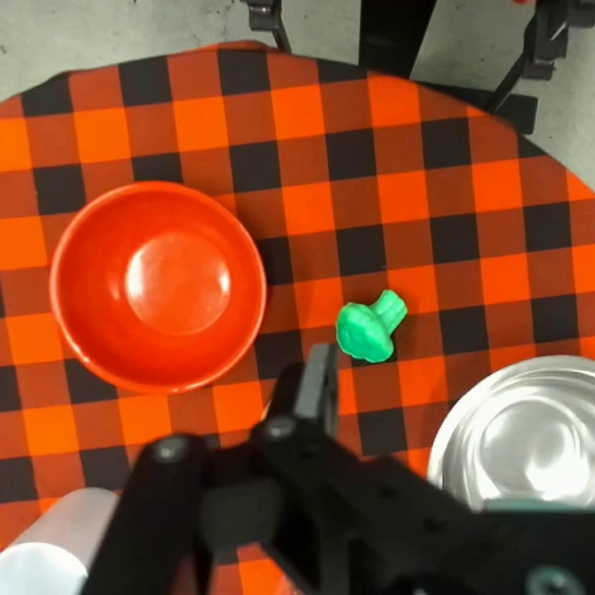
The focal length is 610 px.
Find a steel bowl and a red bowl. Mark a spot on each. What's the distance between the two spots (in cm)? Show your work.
Steel bowl: at (469, 421), depth ≈ 47.6 cm
Red bowl: at (93, 284), depth ≈ 48.4 cm
Difference in the image plane ≈ 31.8 cm
Depth difference = 48.4 − 47.6 = 0.8 cm
Straight-line distance = √(difference in the image plane² + depth difference²) = √(31.8² + 0.8²) = 31.8 cm
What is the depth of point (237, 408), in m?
0.523
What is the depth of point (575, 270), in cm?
52.3
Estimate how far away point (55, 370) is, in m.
0.513
